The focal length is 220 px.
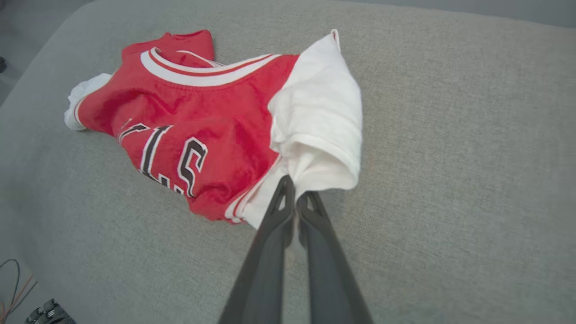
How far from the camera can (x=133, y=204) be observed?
0.245 m

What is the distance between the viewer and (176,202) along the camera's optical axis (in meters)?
0.230

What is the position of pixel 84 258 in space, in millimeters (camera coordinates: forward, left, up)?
(251, 239, -114)

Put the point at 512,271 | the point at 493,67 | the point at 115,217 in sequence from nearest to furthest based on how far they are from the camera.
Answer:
the point at 512,271 < the point at 493,67 < the point at 115,217

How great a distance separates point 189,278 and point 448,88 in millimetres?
304

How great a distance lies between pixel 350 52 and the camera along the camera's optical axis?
242 mm

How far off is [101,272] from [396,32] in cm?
42.5

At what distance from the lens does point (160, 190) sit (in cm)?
23.9

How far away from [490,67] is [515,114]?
0.172 ft

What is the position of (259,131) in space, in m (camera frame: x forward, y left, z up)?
(0.189, 0.023, 0.026)

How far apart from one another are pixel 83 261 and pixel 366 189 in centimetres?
32.8

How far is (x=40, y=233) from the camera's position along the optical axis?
286mm

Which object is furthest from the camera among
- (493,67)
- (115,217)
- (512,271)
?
(115,217)

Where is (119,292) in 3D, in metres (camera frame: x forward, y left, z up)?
(0.227, 0.178, -0.139)

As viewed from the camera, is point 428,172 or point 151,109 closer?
point 428,172

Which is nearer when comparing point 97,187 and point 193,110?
point 193,110

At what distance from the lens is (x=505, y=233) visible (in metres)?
0.159

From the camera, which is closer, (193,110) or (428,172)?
(428,172)

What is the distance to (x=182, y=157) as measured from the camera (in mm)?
178

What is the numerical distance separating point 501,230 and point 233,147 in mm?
213

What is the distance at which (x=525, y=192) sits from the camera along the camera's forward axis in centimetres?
16.4

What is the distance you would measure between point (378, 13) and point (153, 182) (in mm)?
329

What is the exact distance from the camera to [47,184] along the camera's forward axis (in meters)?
0.299
